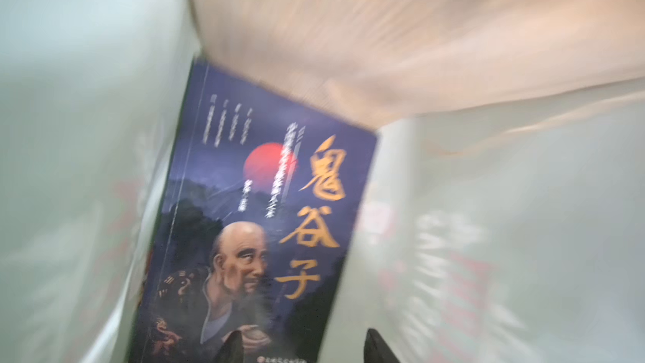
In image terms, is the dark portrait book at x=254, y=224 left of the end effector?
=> Yes
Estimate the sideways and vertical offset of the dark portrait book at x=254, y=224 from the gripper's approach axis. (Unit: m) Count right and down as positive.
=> [-0.037, 0.021]
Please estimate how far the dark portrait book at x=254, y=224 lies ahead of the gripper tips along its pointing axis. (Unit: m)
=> 0.104
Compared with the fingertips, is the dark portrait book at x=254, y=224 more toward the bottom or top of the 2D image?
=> Top
